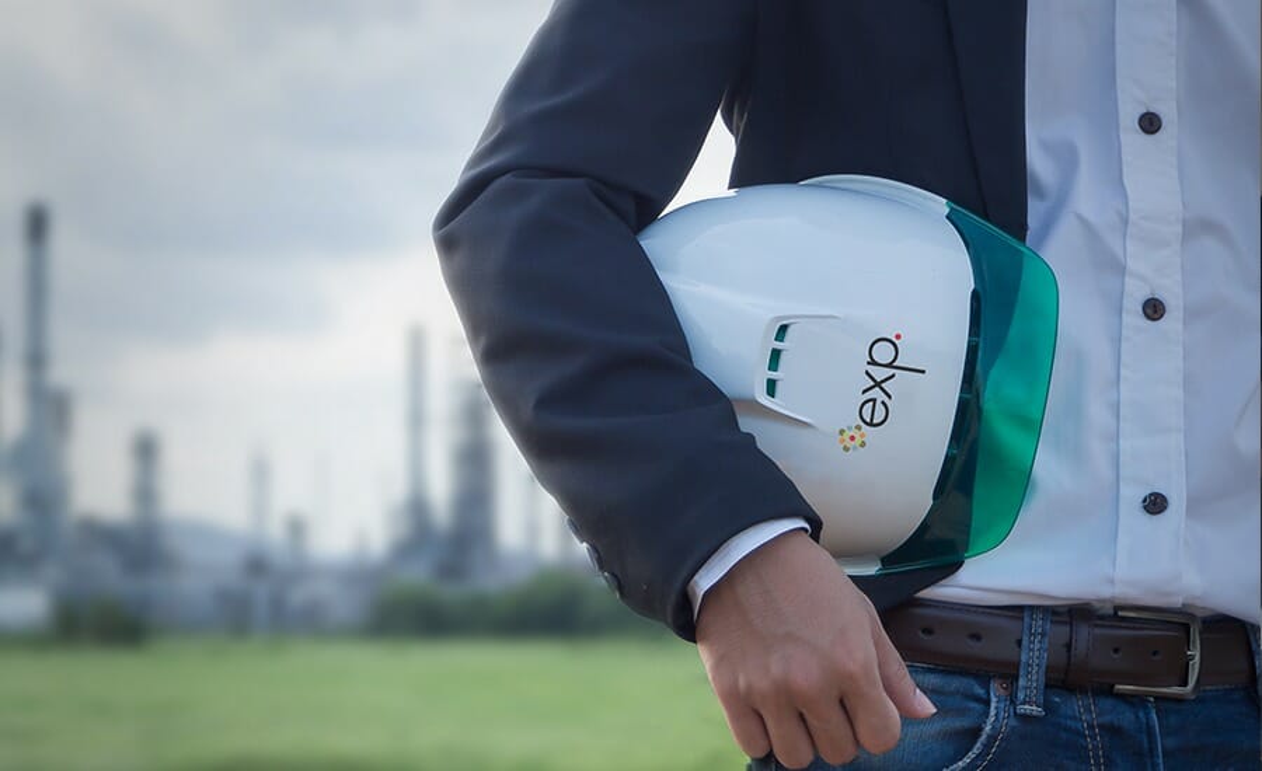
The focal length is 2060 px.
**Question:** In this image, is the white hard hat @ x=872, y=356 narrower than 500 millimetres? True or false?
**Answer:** true

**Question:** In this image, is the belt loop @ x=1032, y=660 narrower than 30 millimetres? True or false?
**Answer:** true

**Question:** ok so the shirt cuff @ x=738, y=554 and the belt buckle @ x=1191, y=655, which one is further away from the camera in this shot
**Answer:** the belt buckle

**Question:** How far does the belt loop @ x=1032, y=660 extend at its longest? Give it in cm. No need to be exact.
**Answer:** roughly 6 centimetres

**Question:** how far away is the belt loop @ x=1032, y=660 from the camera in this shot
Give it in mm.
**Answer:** roughly 1128 millimetres

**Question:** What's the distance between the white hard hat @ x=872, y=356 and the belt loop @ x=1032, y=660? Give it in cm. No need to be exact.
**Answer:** roughly 19 centimetres

